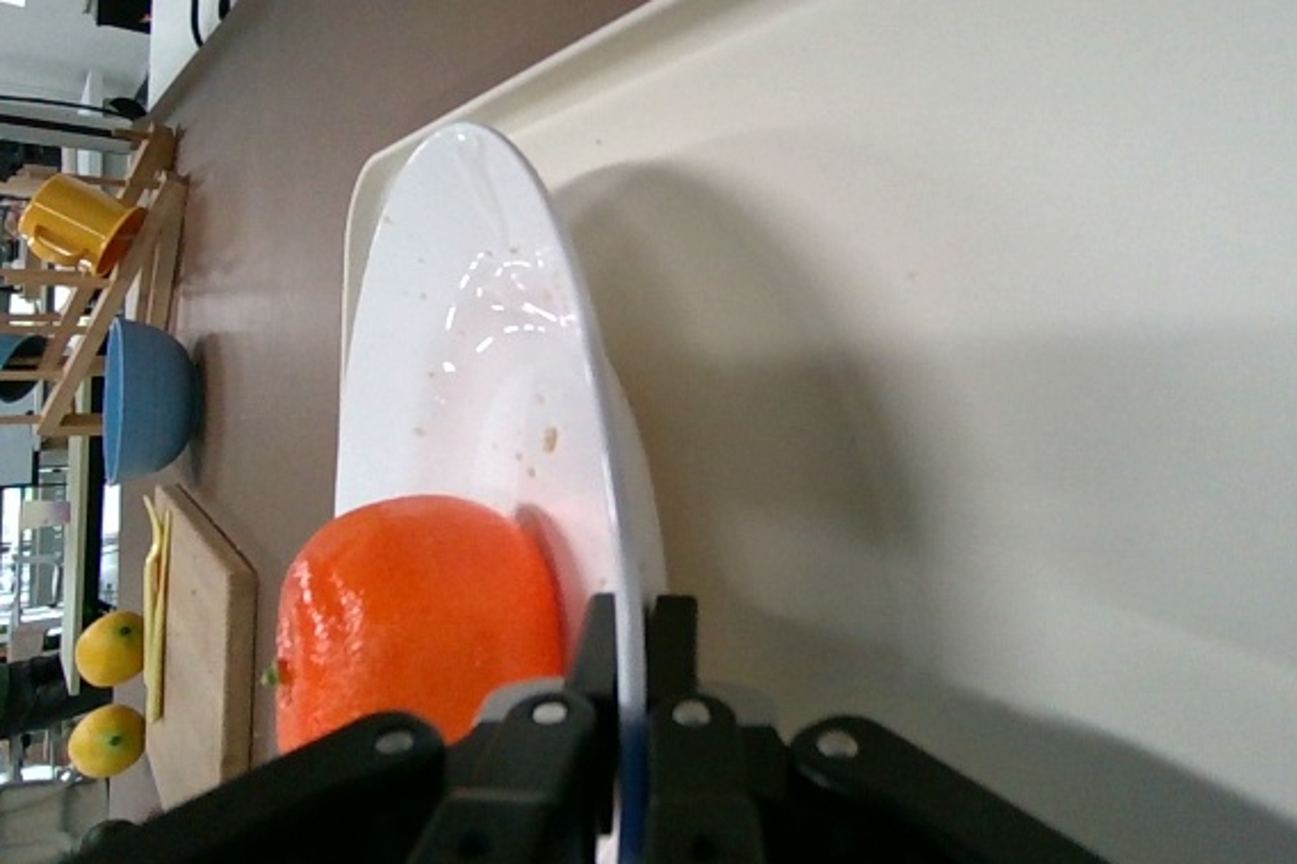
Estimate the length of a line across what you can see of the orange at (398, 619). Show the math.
True size ≈ 6.1 cm
Edges: (280, 626), (557, 610)
Size in the image = √((557 − 280)² + (626 − 610)²) = 277 px
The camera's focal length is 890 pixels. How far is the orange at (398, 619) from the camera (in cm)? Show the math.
Depth = focal length × true size / size in the image = 890 × 6.1 / 277 = 19.6 cm
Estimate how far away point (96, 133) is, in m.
1.011
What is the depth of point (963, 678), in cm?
13.8
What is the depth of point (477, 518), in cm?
20.9
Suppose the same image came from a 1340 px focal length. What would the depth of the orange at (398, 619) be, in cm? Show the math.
Depth = focal length × true size / size in the image = 1340 × 6.1 / 277 = 29.5 cm
